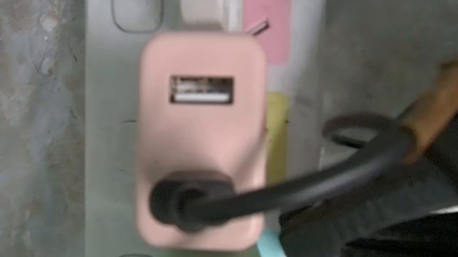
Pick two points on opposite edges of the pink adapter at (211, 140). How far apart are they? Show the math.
True size ≈ 2.5 cm
Endpoints: (137, 138), (264, 143)
Size in pixels = √((264 − 137)² + (143 − 138)²) = 127 px
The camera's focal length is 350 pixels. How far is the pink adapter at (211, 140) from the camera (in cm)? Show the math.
Distance = focal length × true size ÷ size in pixels = 350 × 2.5 ÷ 127 = 6.9 cm
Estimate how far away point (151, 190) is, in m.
0.068
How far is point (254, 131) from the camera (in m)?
0.068
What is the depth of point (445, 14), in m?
0.136
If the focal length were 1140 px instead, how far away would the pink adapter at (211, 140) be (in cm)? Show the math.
Distance = focal length × true size ÷ size in pixels = 1140 × 2.5 ÷ 127 = 22.4 cm
